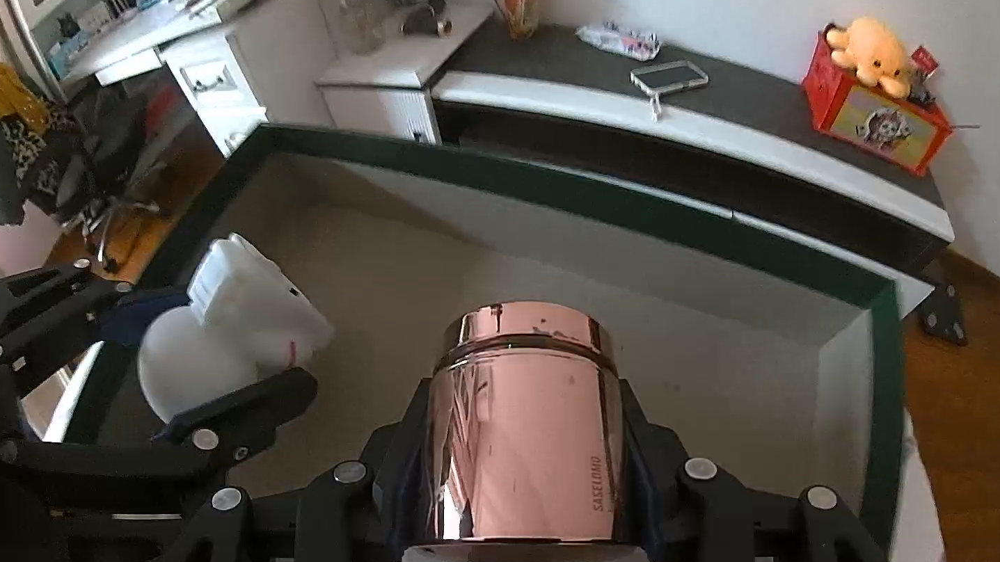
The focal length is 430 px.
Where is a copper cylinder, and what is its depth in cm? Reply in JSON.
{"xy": [523, 458], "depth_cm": 7.3}
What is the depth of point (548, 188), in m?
0.14
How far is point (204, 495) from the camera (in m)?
0.07
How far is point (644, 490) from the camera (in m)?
0.07
